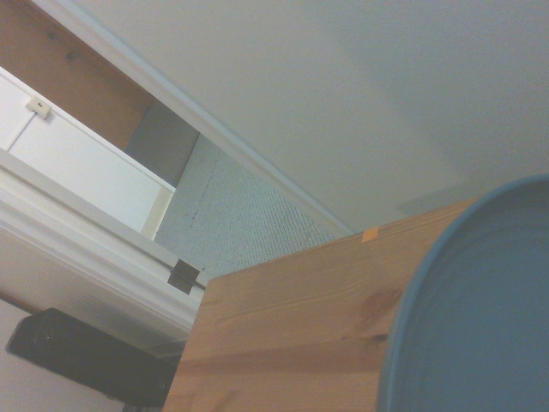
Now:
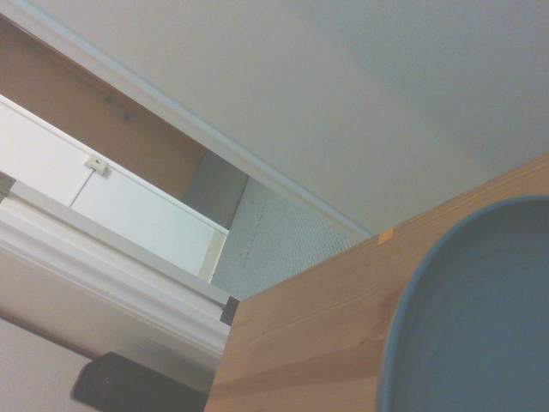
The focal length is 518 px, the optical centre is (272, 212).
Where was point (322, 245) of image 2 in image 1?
[273, 213]
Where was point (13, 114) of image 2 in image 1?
out of view
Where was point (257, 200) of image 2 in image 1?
[207, 160]
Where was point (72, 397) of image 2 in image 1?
[8, 351]
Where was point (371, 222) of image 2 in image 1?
[336, 205]
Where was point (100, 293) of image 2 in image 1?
[46, 248]
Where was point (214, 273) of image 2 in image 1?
[158, 230]
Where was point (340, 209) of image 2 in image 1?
[308, 190]
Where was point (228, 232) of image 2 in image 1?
[175, 189]
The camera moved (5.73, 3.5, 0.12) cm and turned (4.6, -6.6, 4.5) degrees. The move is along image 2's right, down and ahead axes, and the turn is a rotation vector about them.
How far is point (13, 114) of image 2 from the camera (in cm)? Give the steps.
Match in image 1: out of view, so can't triangulate
Depth by eye ≈ 353.6 cm
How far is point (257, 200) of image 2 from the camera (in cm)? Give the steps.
Match in image 1: (207, 160)
Lens distortion: small
With the camera's turn undone = (207, 160) rotated by (-4.6, 6.6, -4.5) degrees = (265, 205)
Shift in x = 265 − 257 = 8 px, too small to triangulate
Depth by eye ≈ 385.4 cm
